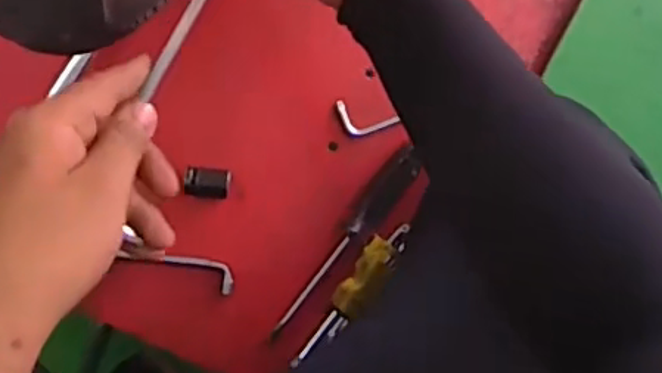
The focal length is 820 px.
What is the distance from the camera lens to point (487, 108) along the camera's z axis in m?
0.435

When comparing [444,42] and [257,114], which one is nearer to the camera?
[444,42]

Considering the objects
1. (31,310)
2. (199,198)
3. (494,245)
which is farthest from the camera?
(199,198)

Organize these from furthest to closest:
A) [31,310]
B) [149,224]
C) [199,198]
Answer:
[199,198] → [149,224] → [31,310]

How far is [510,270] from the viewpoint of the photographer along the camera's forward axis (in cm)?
44.0

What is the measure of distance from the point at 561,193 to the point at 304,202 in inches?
13.92

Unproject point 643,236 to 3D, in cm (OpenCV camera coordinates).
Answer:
(14.8, 2.4, 38.8)

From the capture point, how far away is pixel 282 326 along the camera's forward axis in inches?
28.53

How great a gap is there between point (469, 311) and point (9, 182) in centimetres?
30.7

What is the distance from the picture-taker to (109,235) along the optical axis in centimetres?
36.5

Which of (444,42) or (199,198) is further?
(199,198)

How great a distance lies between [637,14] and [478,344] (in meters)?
0.560

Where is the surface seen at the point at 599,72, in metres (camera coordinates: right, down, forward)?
(0.307, -0.130, 0.942)

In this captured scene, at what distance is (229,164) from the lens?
72.9 centimetres

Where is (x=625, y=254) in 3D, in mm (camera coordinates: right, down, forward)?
(141, 32, 391)

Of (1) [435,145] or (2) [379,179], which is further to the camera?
(2) [379,179]

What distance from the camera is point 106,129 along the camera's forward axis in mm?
385

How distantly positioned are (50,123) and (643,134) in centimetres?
76.5

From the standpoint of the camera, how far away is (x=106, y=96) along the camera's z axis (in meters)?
0.395

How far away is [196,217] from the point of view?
718 millimetres

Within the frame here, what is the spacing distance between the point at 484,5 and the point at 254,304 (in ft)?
1.154

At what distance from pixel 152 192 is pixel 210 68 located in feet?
1.076

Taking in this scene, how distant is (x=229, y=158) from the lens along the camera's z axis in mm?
729
